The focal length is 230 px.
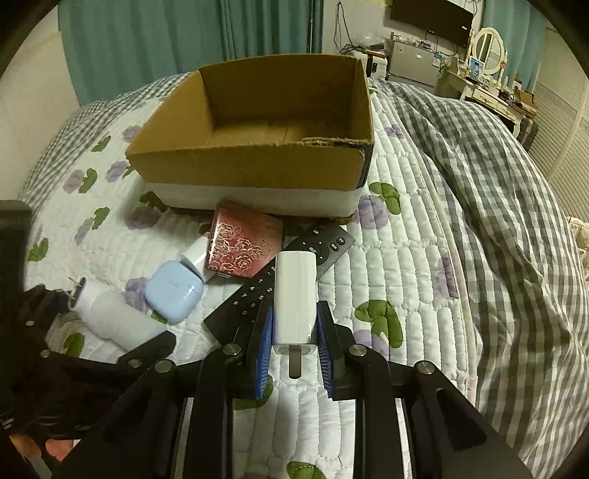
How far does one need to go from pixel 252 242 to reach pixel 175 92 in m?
0.203

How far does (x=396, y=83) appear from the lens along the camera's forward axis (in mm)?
400

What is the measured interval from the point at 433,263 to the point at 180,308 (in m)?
0.216

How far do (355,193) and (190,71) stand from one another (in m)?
1.728

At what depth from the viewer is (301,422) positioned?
0.122m

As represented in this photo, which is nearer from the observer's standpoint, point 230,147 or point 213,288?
point 230,147

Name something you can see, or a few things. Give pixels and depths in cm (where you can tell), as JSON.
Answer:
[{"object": "grey-and-white checked duvet", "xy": [497, 221]}, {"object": "white rectangular charger block", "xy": [296, 295], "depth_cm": 10.7}]

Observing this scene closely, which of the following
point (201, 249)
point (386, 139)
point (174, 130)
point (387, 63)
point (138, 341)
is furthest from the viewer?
point (387, 63)

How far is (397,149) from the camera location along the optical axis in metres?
0.249

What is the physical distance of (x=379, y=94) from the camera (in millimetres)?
328

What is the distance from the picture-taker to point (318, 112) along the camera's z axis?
27.5 cm

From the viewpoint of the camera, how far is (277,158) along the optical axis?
144 mm

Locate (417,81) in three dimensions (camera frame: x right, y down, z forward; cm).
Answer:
(90.9, -121.5, 114.7)

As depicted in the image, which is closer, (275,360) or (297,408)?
(297,408)

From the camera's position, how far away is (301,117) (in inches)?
11.31

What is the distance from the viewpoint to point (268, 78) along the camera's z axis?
0.767 ft

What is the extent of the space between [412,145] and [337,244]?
7.29 inches

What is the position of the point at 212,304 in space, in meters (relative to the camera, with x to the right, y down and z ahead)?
(-0.070, 0.049, 0.182)
